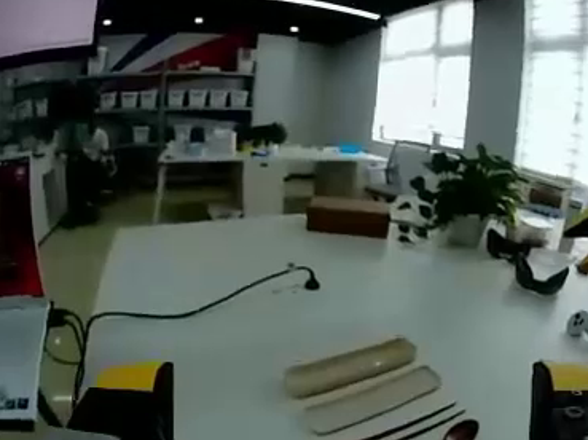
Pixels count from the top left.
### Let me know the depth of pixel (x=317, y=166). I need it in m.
Roughly 4.16 m.

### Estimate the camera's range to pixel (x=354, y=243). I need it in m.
I'd estimate 1.12 m.

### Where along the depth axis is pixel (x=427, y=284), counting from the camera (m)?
Depth: 0.83 m.

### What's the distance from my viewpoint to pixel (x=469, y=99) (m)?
Pixel (x=469, y=99) sits about 2.93 m away.

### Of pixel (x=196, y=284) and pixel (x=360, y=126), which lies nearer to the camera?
I'd say pixel (x=196, y=284).

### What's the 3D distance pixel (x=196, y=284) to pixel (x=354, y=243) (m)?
Estimated: 0.55 m.

